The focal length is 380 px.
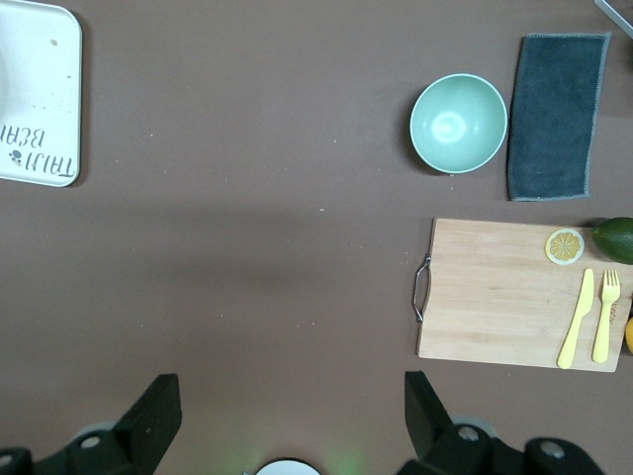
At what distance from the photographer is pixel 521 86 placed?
0.556 meters

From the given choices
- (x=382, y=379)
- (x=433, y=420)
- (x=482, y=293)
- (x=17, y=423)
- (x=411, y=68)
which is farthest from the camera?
(x=17, y=423)

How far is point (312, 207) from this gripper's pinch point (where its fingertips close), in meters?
0.459

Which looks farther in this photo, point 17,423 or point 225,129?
point 17,423

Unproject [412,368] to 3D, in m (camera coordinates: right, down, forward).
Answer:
(0.161, 0.222, 0.653)

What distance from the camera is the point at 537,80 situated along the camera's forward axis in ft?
1.814

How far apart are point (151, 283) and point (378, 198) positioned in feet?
1.323

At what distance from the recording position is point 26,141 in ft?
2.001

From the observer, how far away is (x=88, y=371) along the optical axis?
2.248 feet

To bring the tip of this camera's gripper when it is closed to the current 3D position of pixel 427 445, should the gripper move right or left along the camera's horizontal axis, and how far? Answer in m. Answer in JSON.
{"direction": "right", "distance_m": 0.044}

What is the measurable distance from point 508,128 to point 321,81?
0.953ft

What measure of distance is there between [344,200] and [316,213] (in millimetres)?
50

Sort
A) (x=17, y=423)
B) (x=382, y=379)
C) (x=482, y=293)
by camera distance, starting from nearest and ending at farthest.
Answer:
(x=482, y=293)
(x=382, y=379)
(x=17, y=423)

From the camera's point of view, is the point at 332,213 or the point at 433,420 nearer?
the point at 433,420

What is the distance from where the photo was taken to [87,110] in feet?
1.958

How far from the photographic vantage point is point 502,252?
23.52 inches

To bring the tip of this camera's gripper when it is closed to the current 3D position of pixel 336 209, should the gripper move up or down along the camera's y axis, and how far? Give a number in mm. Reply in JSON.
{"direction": "up", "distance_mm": 107}

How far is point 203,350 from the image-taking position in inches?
26.22

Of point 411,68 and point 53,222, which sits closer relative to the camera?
point 411,68

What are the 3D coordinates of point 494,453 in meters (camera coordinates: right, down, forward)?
(0.045, 0.056, 0.098)

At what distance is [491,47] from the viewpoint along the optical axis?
55.2 centimetres

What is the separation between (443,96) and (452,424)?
52.5cm

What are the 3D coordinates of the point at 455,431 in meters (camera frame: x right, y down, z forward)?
(0.038, 0.054, 0.106)

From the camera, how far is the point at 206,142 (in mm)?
597

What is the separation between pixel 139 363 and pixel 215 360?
13.7cm

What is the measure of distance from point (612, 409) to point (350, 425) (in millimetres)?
449

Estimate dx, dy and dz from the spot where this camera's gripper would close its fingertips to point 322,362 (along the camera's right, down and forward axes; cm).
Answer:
(1.8, 15.4, 49.6)
